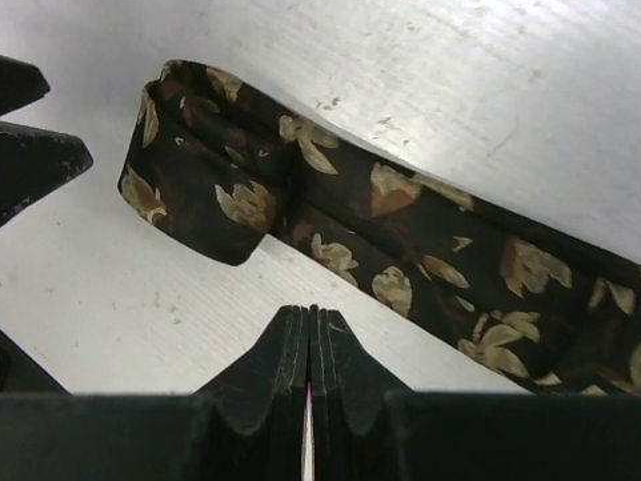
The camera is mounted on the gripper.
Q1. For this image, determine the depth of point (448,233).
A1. approx. 20.4 centimeters

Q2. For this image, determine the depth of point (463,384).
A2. approx. 23.5 centimeters

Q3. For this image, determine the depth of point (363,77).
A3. approx. 21.2 centimeters

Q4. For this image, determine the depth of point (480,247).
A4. approx. 20.0 centimeters

